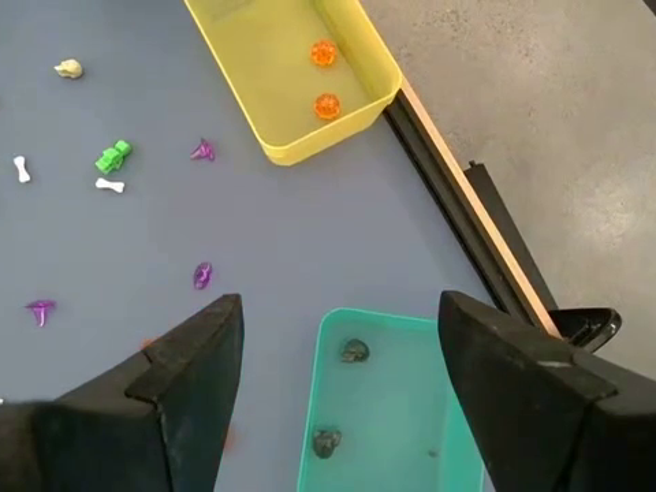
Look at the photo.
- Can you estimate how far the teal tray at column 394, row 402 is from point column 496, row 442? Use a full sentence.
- Measured point to point, point column 496, row 442 and the teal tray at column 394, row 402 are 0.311 m apart.
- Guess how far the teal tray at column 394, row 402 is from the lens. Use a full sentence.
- In camera coordinates, the teal tray at column 394, row 402 has a depth of 0.379 m.
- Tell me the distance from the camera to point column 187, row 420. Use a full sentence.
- The camera sees point column 187, row 420 at a depth of 0.069 m.
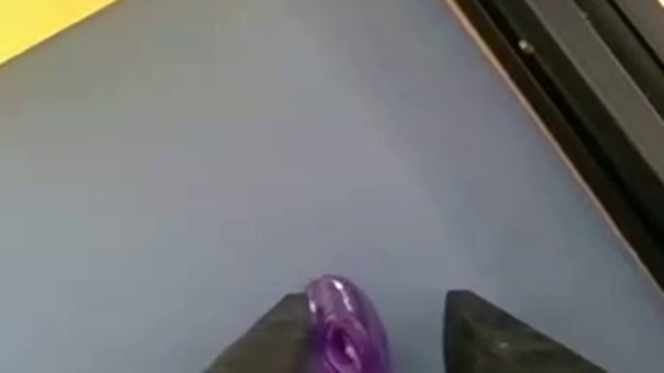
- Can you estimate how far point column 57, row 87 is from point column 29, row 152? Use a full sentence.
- Measured point to point, point column 29, row 152 and point column 57, row 87 are 0.014 m apart.
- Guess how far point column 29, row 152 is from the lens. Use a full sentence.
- In camera coordinates, point column 29, row 152 has a depth of 0.122 m.
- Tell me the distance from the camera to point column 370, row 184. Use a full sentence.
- The camera sees point column 370, row 184 at a depth of 0.123 m.
